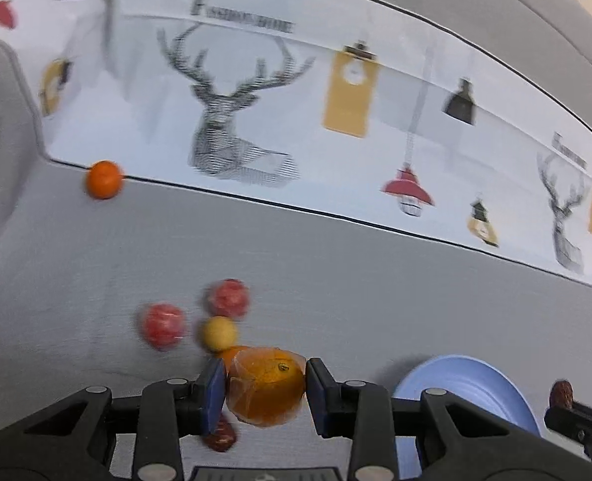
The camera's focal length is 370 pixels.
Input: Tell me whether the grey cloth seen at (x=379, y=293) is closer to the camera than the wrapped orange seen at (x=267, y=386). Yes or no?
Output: no
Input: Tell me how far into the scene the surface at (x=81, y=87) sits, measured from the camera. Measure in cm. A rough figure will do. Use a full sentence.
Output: The surface at (x=81, y=87) is at a depth of 36cm.
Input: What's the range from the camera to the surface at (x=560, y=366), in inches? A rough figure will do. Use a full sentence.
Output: In this image, the depth of the surface at (x=560, y=366) is roughly 15in.
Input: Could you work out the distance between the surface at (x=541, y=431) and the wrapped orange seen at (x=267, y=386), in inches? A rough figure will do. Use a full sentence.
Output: The wrapped orange seen at (x=267, y=386) lies at a distance from the surface at (x=541, y=431) of about 14in.
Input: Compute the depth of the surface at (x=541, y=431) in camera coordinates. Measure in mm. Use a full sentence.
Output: Looking through the camera, the surface at (x=541, y=431) is about 303mm away.
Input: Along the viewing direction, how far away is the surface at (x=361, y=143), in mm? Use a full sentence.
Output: From the lens, the surface at (x=361, y=143) is about 460mm away.
